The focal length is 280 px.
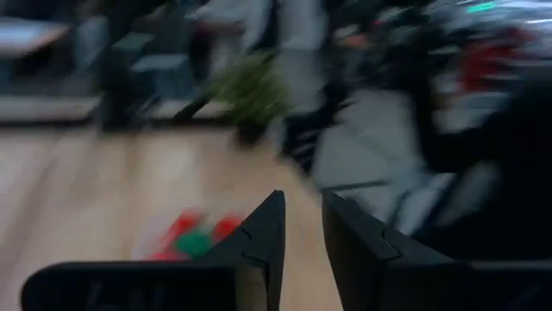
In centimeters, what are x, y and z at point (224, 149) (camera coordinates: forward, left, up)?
(79.1, 15.1, 2.6)

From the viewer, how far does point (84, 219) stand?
1.506 ft

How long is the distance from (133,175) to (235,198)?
0.229 metres

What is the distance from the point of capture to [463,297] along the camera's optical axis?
1.44 inches

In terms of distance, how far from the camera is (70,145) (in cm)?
67.1

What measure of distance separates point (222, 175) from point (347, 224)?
1.956 ft

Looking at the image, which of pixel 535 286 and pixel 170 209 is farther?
pixel 170 209

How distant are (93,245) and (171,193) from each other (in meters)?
0.170

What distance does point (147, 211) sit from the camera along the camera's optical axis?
1.649ft

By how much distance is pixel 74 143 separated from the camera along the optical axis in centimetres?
68.2

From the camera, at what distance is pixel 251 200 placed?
0.580m

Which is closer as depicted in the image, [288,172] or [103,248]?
[103,248]

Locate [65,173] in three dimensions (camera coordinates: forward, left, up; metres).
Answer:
(0.571, 0.440, -0.031)

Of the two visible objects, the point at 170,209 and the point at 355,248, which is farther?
the point at 170,209

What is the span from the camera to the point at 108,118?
711mm

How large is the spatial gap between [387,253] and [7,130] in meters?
0.954

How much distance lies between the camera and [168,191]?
0.568 metres
